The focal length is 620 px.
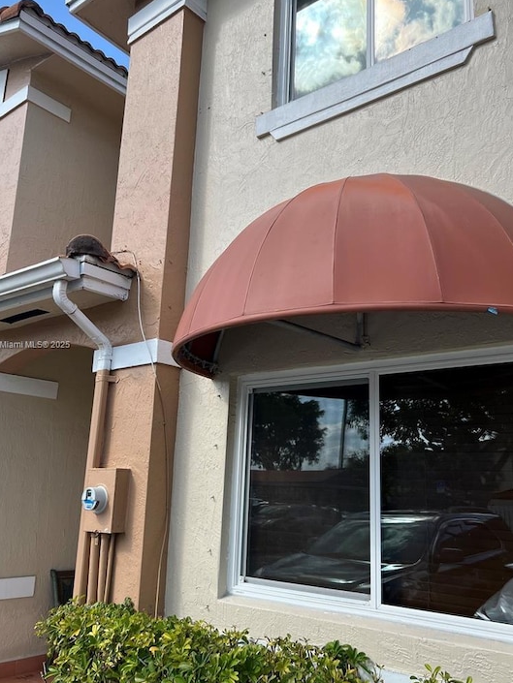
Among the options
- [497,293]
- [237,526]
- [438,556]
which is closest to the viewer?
[497,293]

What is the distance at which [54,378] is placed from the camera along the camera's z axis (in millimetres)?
8431

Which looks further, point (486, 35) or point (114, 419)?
point (114, 419)

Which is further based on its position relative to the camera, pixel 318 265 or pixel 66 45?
pixel 66 45

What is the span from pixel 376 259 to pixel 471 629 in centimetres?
248

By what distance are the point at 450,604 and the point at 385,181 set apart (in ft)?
9.50

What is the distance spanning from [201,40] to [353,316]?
4014mm

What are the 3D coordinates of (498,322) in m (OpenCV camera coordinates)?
(1.63, -0.13, 4.17)

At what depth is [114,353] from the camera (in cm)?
616

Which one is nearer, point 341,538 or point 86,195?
point 341,538

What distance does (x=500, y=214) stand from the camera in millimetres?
3825

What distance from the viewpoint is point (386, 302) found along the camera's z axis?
11.1 feet

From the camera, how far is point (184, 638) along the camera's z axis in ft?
14.3

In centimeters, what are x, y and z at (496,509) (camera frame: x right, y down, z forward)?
(161, 112, 414)

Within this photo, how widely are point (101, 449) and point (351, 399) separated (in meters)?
2.55

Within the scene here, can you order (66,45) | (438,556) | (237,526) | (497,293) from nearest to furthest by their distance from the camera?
(497,293), (438,556), (237,526), (66,45)

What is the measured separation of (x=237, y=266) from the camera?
427cm

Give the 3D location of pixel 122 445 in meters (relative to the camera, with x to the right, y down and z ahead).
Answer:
(-1.27, 0.99, 5.87)

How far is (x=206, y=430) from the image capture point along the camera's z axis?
18.5 ft

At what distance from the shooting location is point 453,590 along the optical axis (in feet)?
13.8

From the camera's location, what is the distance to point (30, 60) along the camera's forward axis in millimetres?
9060

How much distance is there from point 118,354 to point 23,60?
564cm

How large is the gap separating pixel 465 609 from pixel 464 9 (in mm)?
4647
